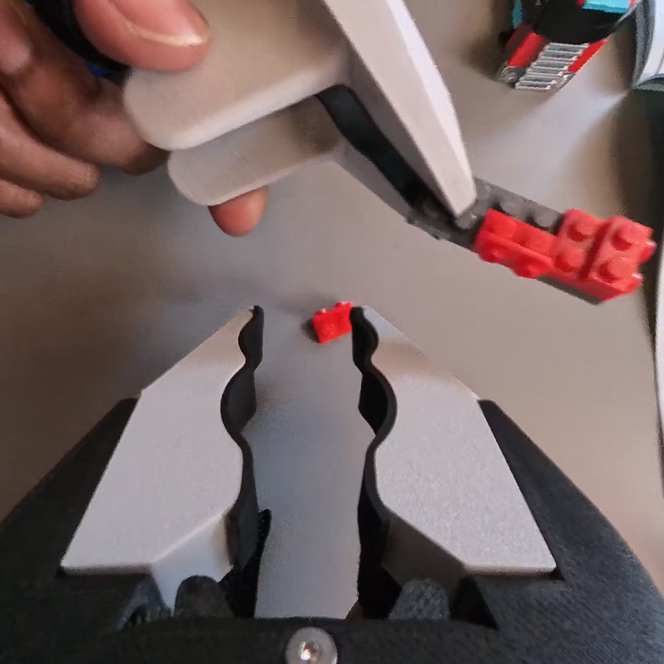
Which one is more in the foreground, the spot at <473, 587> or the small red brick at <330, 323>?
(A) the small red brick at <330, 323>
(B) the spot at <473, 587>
B
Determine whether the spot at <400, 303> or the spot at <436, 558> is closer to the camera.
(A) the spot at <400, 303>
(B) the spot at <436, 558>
B
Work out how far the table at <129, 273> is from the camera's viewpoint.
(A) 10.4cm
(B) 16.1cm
B
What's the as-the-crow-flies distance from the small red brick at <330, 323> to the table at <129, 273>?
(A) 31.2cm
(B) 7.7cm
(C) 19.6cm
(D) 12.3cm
B
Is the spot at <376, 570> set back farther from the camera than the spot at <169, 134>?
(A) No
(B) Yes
B
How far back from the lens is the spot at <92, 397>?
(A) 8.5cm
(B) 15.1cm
B
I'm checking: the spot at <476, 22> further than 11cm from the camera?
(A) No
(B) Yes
B
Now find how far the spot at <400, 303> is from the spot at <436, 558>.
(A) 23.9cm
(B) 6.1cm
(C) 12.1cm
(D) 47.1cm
C
